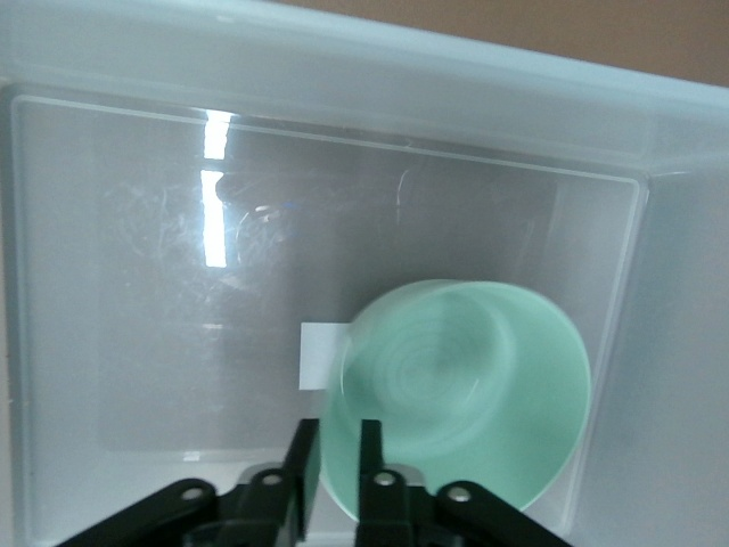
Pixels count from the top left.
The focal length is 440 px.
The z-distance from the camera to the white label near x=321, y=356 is 211 mm.
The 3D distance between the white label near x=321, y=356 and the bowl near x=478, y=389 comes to 82 mm.
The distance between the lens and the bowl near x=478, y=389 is 224 mm.
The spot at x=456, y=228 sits 206 mm from the camera.
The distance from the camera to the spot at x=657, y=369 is 229 mm.
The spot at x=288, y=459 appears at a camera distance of 131 mm.
